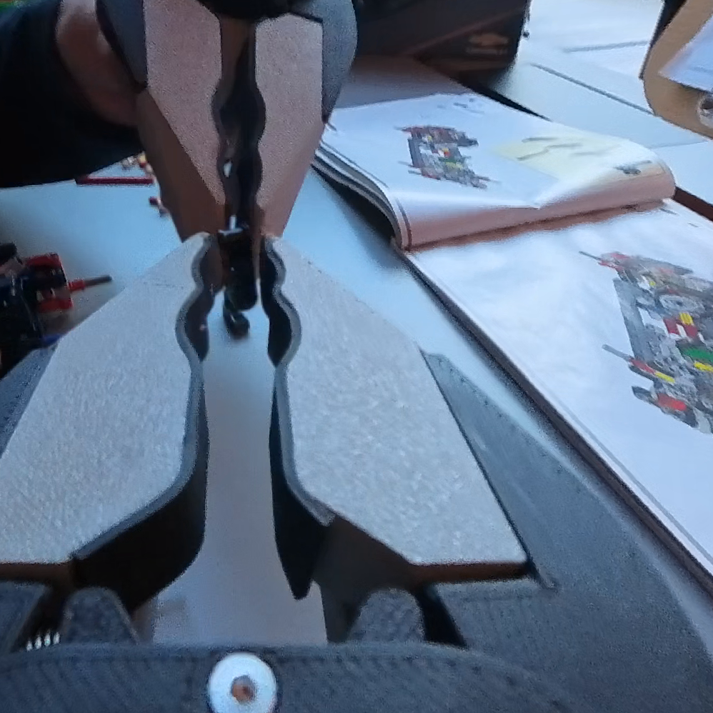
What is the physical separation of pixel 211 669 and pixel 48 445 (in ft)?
0.123

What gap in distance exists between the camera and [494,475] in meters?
0.082

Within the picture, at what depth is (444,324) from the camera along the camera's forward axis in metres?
0.313

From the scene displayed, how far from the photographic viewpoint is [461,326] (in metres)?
0.313

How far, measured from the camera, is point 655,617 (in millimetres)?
70

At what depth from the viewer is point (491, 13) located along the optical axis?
676 millimetres

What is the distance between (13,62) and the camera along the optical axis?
0.839 feet

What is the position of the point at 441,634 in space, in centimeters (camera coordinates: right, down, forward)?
(0.8, 2.8, 6.6)

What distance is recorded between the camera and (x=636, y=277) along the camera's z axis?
0.349m

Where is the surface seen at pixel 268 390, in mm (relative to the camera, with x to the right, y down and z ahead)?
(-42, 15, 265)

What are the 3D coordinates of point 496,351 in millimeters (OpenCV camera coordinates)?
(64, -5, 297)

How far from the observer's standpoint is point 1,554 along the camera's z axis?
0.198ft

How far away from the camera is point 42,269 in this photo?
27.9cm
